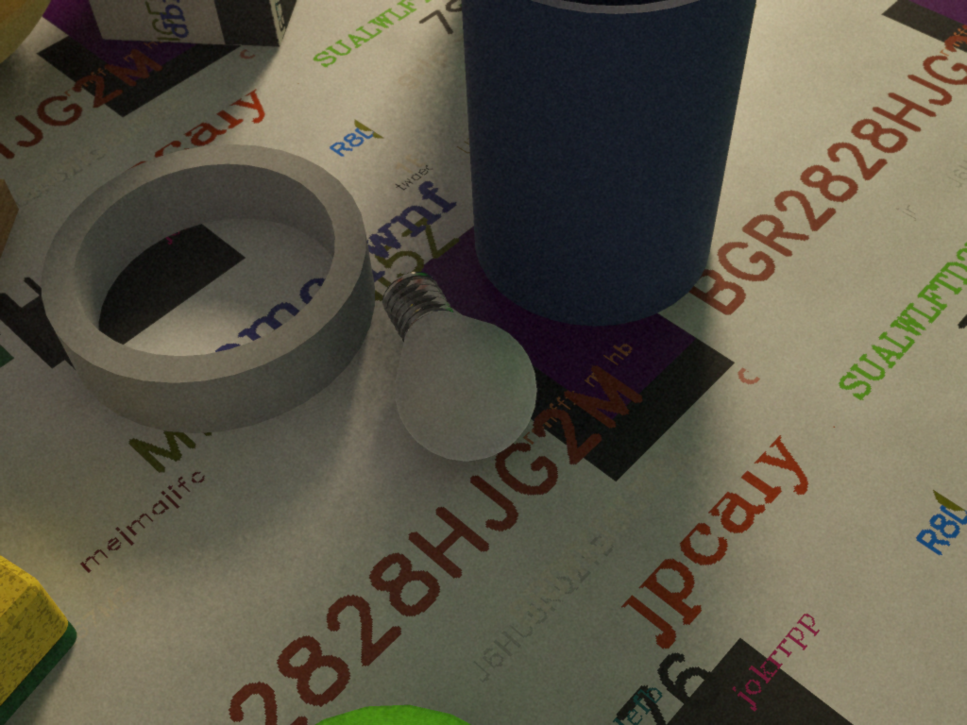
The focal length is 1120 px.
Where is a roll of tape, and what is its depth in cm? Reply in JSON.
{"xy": [178, 206], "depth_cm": 35.8}
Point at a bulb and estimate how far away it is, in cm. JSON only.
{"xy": [456, 375], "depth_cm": 28.1}
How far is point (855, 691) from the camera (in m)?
0.265
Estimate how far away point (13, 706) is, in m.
0.266
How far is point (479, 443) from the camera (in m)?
0.287
